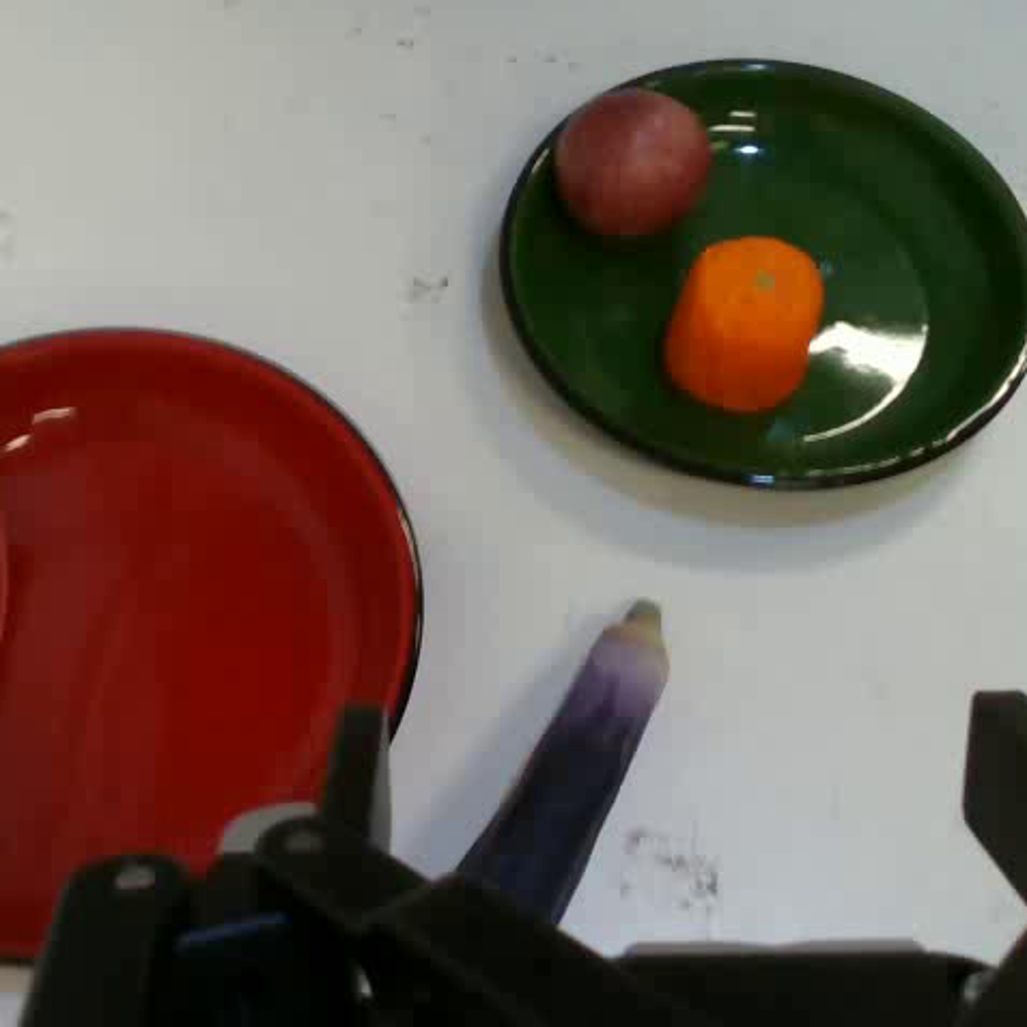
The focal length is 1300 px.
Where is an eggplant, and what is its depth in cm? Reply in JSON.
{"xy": [571, 771], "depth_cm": 43.9}
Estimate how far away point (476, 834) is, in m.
0.47
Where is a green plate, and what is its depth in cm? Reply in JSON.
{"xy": [905, 233], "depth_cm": 59.2}
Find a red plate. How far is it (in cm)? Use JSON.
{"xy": [197, 642], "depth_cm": 49.8}
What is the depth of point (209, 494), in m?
0.53
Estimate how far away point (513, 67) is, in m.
0.65
